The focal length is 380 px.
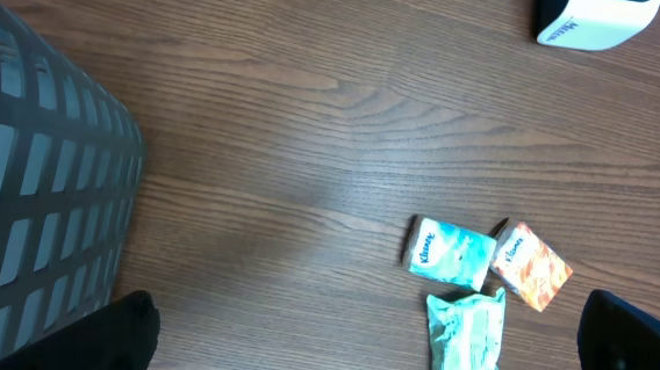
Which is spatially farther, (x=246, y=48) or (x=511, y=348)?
(x=511, y=348)

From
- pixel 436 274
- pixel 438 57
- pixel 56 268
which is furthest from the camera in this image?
pixel 438 57

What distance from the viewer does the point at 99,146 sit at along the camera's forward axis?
20.9 centimetres

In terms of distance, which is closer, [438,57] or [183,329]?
[183,329]

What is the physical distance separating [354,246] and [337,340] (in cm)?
9.1

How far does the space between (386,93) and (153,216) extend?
24.2 centimetres

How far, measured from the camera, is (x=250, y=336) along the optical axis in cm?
35.2

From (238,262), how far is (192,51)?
0.197 metres

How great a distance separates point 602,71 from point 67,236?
0.488 m

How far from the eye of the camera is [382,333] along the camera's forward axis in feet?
1.198

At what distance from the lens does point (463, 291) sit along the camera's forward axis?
14.63 inches

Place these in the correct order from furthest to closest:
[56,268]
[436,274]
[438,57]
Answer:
[438,57] > [436,274] > [56,268]

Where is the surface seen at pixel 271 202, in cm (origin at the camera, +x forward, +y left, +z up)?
(35.3, 5.4, -1.6)

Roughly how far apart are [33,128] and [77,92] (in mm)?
42

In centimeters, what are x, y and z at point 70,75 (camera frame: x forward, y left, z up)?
(18.0, 12.2, 5.2)

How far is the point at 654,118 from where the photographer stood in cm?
39.5

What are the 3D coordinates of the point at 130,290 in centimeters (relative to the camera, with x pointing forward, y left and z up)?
(34.1, 17.7, -9.4)

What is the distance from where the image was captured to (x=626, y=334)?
7.5 centimetres

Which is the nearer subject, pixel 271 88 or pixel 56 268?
pixel 56 268

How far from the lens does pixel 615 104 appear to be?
15.33 inches

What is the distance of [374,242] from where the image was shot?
363 mm

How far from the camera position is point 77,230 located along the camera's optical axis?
205mm

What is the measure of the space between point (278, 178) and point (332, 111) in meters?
0.081
